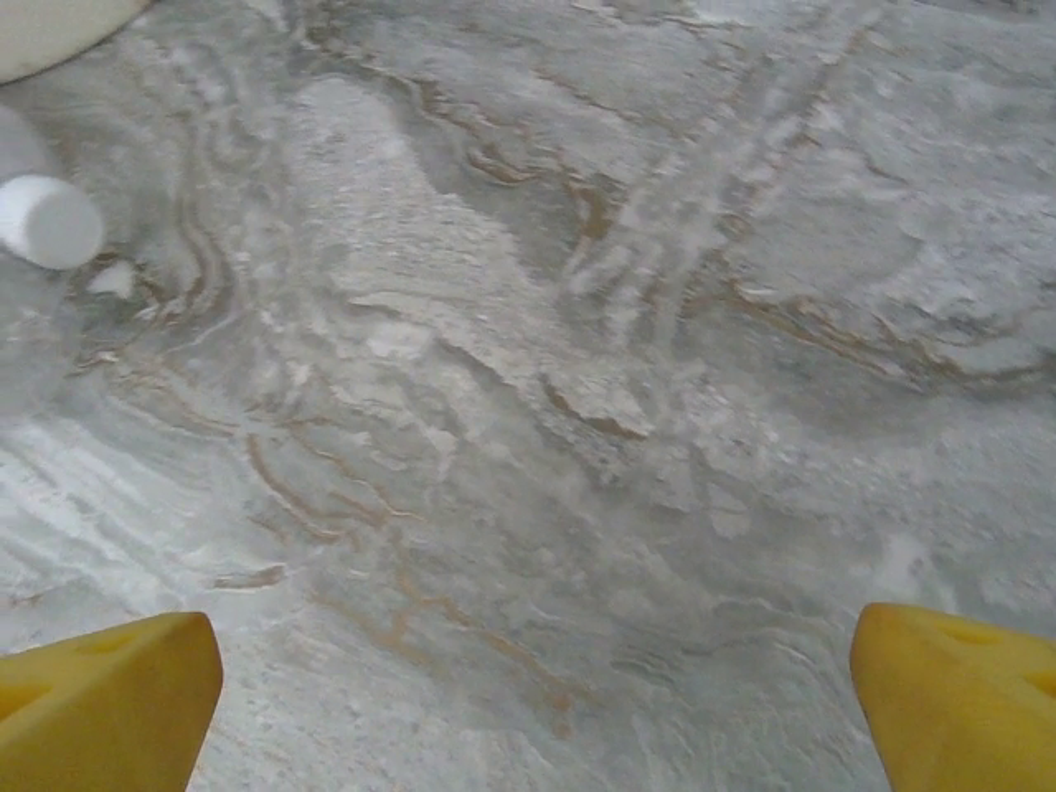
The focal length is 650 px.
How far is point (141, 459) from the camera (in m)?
0.227
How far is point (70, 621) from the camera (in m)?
0.207
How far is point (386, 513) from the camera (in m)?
0.204
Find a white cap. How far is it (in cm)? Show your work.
Pixel: (53, 226)
Edges: (52, 179), (52, 268)
Span in pixels = 268 - 179 = 89 px
True span ≈ 3.2 cm
Depth = focal length · true span / span in pixels = 650 · 3.2 / 89 = 23.4 cm
